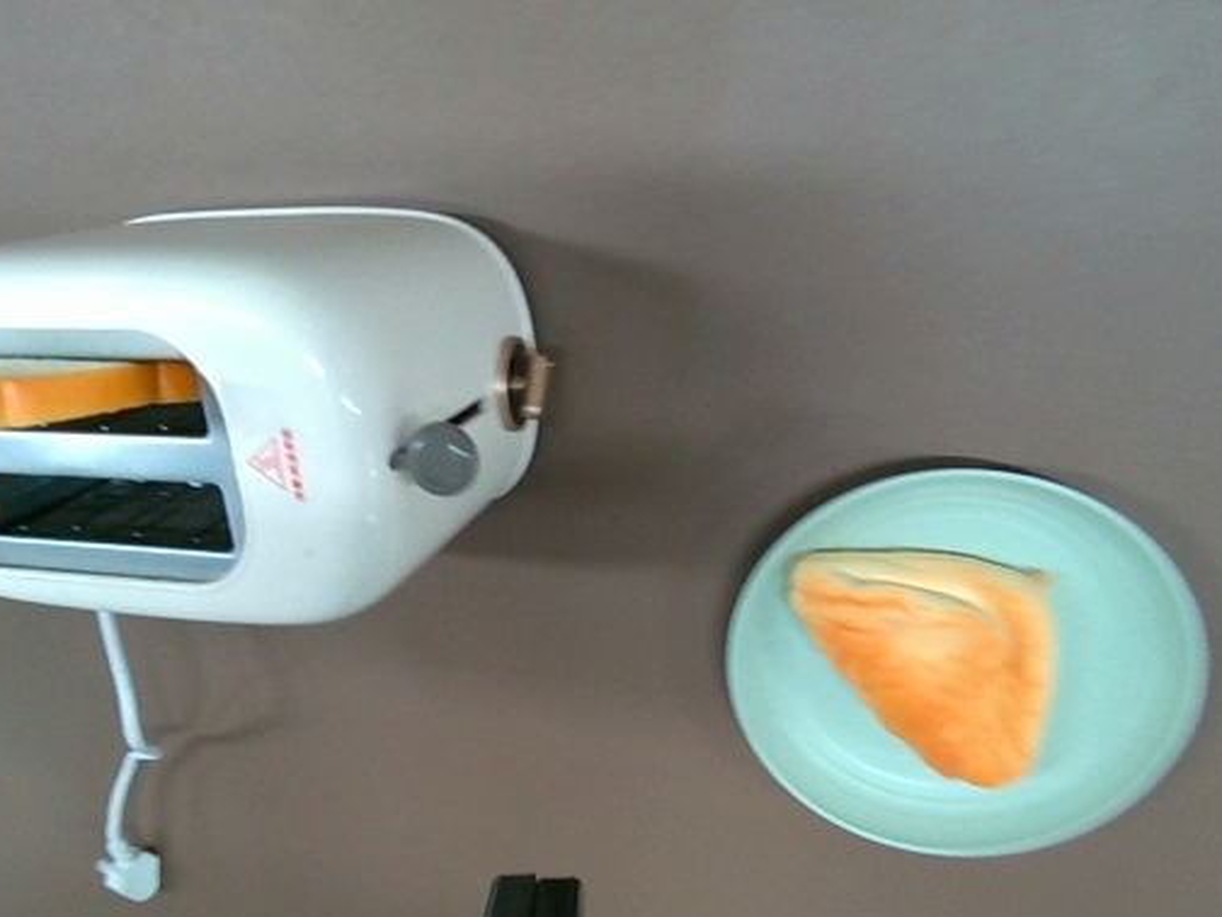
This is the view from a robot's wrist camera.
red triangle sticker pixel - x=280, y=462
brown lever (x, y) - x=527, y=384
